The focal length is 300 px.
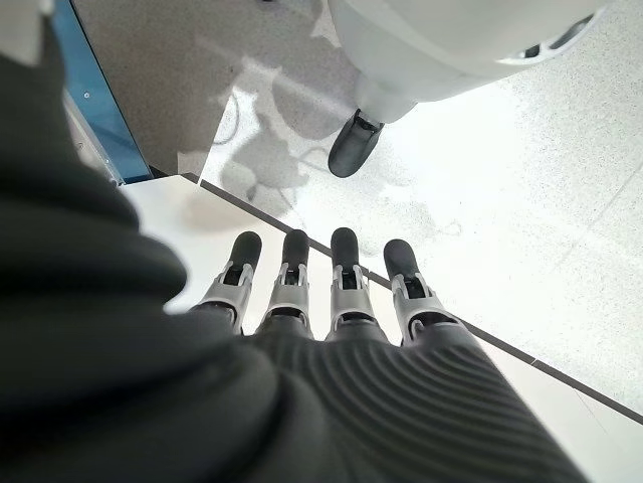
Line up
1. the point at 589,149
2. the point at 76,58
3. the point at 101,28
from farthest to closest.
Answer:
the point at 101,28 > the point at 589,149 > the point at 76,58

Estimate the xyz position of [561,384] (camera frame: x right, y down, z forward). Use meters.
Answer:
(0.453, 0.241, 0.499)

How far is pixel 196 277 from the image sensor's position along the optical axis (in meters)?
0.344

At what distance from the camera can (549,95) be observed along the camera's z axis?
468 mm

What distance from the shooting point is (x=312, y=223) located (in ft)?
2.058

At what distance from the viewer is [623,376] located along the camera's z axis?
1.891 ft

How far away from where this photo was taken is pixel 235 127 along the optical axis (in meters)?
0.606

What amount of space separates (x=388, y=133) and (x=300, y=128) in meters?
0.163

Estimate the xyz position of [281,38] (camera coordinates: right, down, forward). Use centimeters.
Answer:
(-2.3, -36.4, 53.4)

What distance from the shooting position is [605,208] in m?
0.498

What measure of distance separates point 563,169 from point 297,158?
0.457 meters

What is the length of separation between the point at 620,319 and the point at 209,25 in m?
0.947

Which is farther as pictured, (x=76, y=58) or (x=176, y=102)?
(x=176, y=102)

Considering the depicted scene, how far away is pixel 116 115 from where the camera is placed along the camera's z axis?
1.211 feet

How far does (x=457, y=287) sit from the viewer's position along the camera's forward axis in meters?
0.605

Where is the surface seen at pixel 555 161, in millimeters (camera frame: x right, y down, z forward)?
(435, -136, 495)

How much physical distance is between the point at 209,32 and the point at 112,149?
32.7 cm

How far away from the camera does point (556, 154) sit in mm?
491

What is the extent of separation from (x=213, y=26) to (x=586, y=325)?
2.972 feet

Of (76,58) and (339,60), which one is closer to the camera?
(76,58)

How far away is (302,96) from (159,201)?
1.055 ft

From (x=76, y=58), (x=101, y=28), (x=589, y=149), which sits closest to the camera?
(x=76, y=58)
